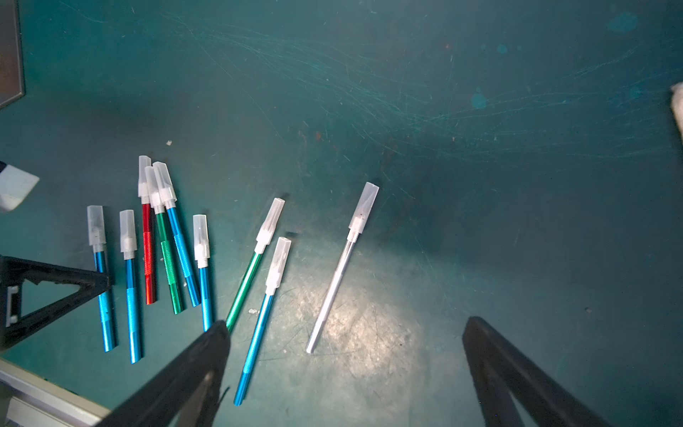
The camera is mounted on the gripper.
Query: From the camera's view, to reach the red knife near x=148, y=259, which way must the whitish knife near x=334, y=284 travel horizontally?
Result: left
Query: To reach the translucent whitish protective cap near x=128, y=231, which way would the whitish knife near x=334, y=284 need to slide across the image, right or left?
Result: left
